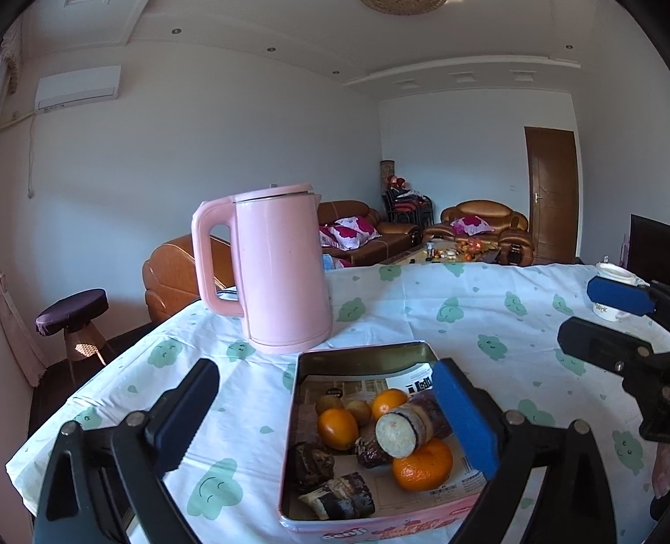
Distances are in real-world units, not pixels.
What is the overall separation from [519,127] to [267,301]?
182.40 inches

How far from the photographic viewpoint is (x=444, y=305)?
458 mm

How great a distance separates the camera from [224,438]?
0.214m

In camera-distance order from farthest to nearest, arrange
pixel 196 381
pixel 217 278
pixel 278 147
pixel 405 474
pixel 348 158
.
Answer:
1. pixel 348 158
2. pixel 278 147
3. pixel 217 278
4. pixel 405 474
5. pixel 196 381

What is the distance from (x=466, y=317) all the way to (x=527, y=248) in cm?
317.5

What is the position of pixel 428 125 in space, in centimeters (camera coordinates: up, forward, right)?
(248.6, 392.3, 159.9)

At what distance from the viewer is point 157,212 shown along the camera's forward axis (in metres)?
1.930

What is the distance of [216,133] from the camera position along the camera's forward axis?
7.359ft

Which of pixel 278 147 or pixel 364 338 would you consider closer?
pixel 364 338

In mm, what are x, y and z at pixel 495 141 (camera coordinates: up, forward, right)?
(2074, 3370, 2531)

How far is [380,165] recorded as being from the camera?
454.1 cm

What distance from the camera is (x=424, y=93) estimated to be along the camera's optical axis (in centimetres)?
377.3

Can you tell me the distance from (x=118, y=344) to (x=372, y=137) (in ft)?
15.162

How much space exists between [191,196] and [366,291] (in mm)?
2276

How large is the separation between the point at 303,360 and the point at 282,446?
0.102 meters

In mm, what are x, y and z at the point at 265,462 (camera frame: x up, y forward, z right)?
(-166, 190, -60)

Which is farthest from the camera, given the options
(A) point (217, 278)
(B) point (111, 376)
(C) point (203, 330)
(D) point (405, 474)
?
(A) point (217, 278)

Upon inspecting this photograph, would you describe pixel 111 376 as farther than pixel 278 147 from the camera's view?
No

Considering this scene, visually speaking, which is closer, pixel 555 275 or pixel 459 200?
pixel 555 275

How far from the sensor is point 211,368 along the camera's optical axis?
95mm

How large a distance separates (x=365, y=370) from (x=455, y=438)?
135 millimetres

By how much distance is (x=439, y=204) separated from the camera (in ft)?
13.800

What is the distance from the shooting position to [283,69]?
2.697 meters
